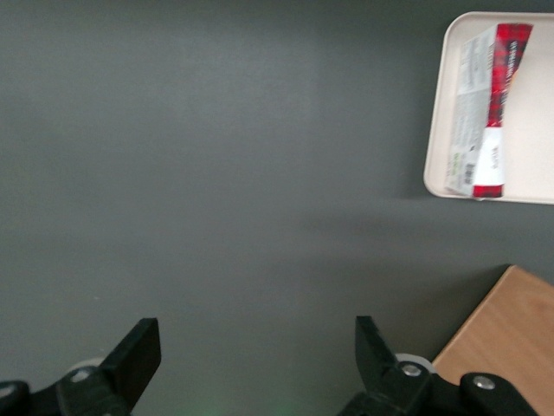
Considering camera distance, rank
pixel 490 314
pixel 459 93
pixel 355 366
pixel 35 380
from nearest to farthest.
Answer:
pixel 459 93 → pixel 490 314 → pixel 355 366 → pixel 35 380

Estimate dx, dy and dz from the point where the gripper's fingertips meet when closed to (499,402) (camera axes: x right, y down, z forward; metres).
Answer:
(0.069, -0.003, -0.077)

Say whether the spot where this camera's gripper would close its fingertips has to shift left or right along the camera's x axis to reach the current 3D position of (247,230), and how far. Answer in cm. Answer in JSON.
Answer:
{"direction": "left", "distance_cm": 4.4}

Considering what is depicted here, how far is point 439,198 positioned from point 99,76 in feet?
1.918

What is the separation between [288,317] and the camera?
0.609 meters

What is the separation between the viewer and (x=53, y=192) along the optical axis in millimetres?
593

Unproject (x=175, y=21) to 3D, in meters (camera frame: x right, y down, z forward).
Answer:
(-0.160, -0.294, 0.512)

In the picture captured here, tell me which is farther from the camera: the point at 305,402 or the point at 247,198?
the point at 305,402

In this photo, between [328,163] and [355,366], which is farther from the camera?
[355,366]

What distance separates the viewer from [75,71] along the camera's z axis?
542 mm

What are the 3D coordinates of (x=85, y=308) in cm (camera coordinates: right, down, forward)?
(-37.3, 18.3, 64.0)

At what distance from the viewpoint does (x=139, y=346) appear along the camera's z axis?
0.127 meters

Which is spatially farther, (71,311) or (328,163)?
(71,311)

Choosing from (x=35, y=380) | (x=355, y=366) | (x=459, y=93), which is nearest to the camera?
(x=459, y=93)

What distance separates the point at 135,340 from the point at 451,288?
572 millimetres

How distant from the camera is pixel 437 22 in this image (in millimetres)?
485

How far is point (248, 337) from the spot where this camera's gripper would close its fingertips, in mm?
497

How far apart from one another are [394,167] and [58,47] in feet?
1.875

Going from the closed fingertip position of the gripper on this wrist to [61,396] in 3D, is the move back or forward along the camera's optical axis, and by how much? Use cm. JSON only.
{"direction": "back", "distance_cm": 6.9}

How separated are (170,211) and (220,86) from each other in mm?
225

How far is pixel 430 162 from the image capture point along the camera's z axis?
0.527 m

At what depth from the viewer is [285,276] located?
1.941 feet

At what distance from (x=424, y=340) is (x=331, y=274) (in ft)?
0.681

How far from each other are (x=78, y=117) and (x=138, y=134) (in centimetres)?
10.7

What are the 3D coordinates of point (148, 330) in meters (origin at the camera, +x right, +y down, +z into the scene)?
(-0.053, 0.048, 0.136)

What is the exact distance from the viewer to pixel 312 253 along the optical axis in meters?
0.578

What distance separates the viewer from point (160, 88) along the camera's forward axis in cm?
53.7
